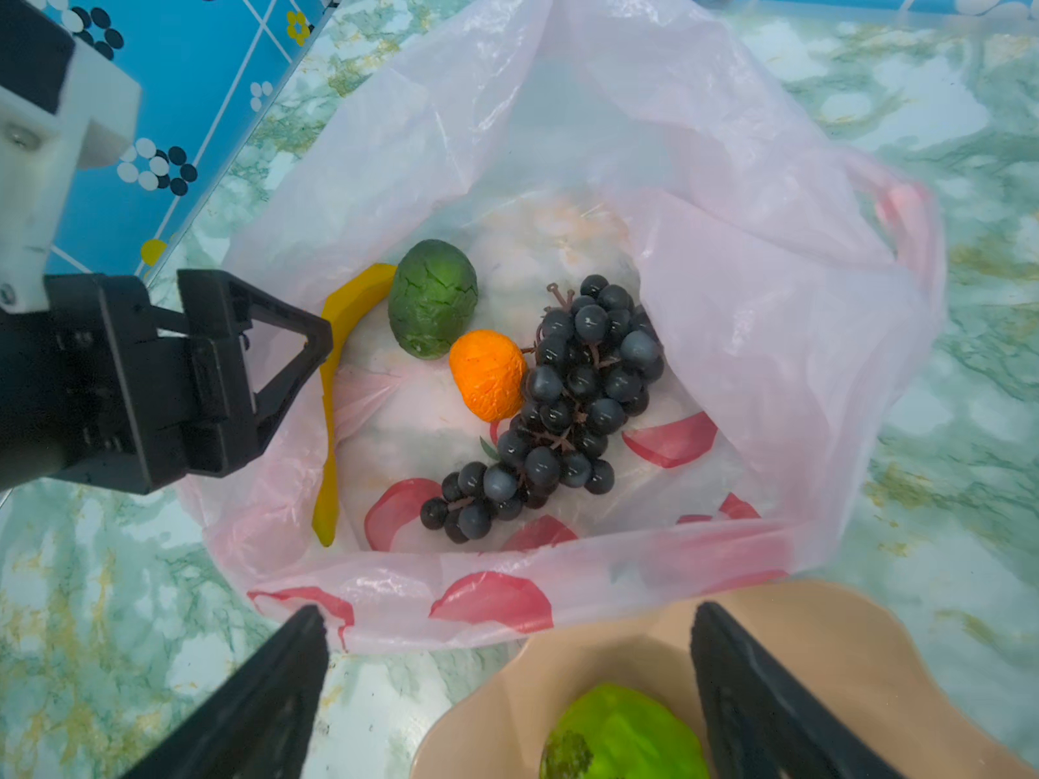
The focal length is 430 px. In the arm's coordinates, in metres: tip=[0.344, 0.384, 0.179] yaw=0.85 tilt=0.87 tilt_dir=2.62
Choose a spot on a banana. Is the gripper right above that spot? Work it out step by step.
Banana: at (334, 378)
Where the gripper would land: (546, 605)
Error right in the picture ≈ -0.160 m
Error up in the picture ≈ 0.131 m
Picture right, in the arm's axes = (cos(yaw), sin(yaw)) = (cos(0.85), sin(0.85)) = (0.660, 0.751)
Picture up, in the arm's axes = (-sin(yaw), cos(yaw)) = (-0.751, 0.660)
Move = error right · picture right + error up · picture up = -0.160 · (0.660, 0.751) + 0.131 · (-0.751, 0.660) = (-0.204, -0.034) m
Goal = tip + move = (0.344, 0.384) + (-0.204, -0.034) = (0.140, 0.350) m
Length of the move = √((-0.204)² + (-0.034)²) = 0.207 m
Lined up (within 0.02 m)? 0.207 ≥ 0.02, so no
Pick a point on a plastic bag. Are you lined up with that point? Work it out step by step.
Plastic bag: at (725, 222)
Where the gripper would land: (546, 605)
Error right in the picture ≈ 0.083 m
Error up in the picture ≈ 0.141 m
Picture right, in the arm's axes = (cos(yaw), sin(yaw)) = (cos(0.85), sin(0.85)) = (0.660, 0.751)
Picture up, in the arm's axes = (-sin(yaw), cos(yaw)) = (-0.751, 0.660)
Move = error right · picture right + error up · picture up = 0.083 · (0.660, 0.751) + 0.141 · (-0.751, 0.660) = (-0.051, 0.155) m
Goal = tip + move = (0.344, 0.384) + (-0.051, 0.155) = (0.293, 0.539) m
Length of the move = √((-0.051)² + 0.155²) = 0.163 m
Lined up (within 0.02 m)? 0.163 ≥ 0.02, so no
